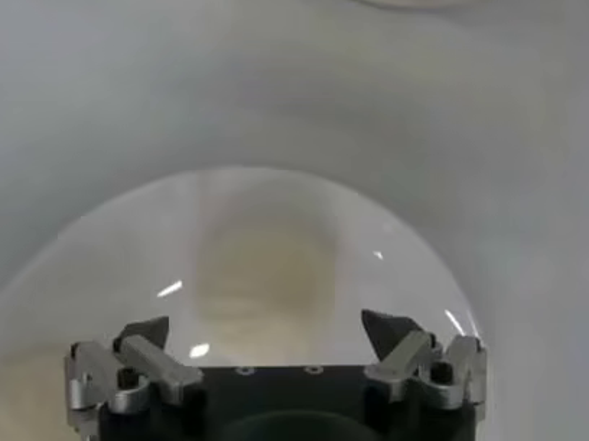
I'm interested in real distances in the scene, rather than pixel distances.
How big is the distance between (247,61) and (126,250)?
0.13 m

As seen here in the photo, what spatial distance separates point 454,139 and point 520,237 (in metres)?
0.09

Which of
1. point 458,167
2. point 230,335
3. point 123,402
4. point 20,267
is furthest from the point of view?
point 458,167

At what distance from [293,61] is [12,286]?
0.21 metres

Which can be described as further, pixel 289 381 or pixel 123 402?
pixel 289 381

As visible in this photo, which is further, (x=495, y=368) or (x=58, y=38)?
(x=495, y=368)

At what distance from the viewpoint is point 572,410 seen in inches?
14.37

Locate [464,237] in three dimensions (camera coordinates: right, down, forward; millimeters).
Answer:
(114, 11, 335)

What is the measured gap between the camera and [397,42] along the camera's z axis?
1.050 ft

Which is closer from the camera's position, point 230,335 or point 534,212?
point 230,335

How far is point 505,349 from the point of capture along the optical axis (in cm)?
34.7

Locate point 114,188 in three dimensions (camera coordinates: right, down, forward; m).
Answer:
(-0.102, -0.018, 0.260)

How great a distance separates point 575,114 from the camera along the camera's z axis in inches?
14.53

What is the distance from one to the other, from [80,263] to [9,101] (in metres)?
0.10

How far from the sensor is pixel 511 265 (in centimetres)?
34.8

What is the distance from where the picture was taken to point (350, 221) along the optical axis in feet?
1.00

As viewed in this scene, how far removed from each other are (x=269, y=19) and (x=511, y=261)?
0.23 metres

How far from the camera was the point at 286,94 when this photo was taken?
29.5cm

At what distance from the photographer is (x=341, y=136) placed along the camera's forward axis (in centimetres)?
30.6

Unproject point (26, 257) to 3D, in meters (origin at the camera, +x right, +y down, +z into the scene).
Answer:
(-0.145, 0.020, 0.244)

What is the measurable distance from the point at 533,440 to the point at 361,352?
152 mm

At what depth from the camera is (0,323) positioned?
0.779ft

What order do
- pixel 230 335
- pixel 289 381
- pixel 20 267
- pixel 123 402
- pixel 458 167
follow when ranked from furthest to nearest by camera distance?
pixel 458 167 > pixel 230 335 > pixel 20 267 > pixel 289 381 > pixel 123 402
